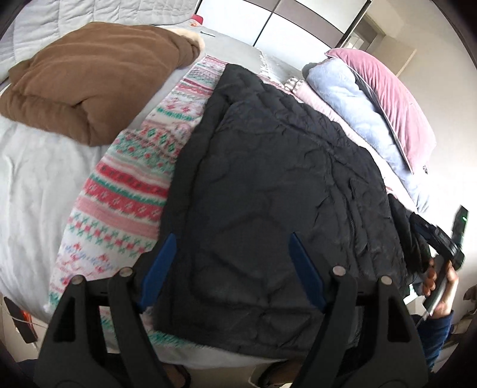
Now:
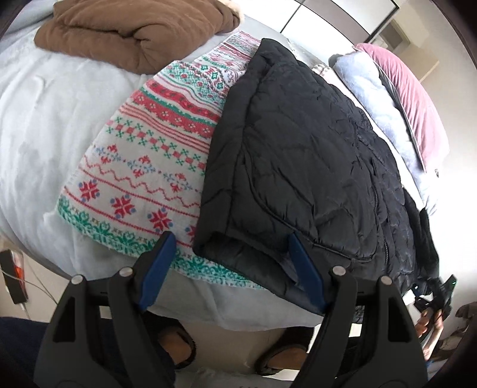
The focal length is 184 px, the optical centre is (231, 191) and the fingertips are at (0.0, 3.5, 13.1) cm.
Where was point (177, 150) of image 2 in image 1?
[130, 242]
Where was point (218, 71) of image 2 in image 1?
[167, 131]
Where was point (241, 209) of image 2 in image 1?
[181, 305]
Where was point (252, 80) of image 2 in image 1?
[206, 133]
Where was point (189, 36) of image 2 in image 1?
[136, 93]
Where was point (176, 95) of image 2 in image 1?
[124, 177]
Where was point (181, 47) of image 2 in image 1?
[128, 110]
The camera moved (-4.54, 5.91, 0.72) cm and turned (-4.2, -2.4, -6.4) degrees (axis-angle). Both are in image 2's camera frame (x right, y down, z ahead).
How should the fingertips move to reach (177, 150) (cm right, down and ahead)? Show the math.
Match in image 1: (130, 242)
Lens distortion: too large to triangulate
Depth by eye ≈ 14.7 cm
Right of the camera ≈ -4.5 cm
Down from the camera ≈ -3.4 cm
Offset = (right, down, depth) - fingertips = (-4.5, -3.4, 14.7) - (0.0, 3.5, 13.1) = (-4.5, -6.9, 1.6) cm
If I closed now, would that point be between the fingertips? no
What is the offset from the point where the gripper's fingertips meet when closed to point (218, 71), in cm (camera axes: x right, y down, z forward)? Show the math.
Match in image 1: (167, 131)
Lens distortion: too large to triangulate
Depth by eye ≈ 21.0 cm
Right of the camera ≈ -1.8 cm
Down from the camera ≈ -16.3 cm
Offset = (right, down, depth) - fingertips = (-1.8, -16.3, 21.0) - (0.0, 3.5, 13.1) = (-1.8, -19.8, 7.9) cm
If I closed now, would that point be between the fingertips? no
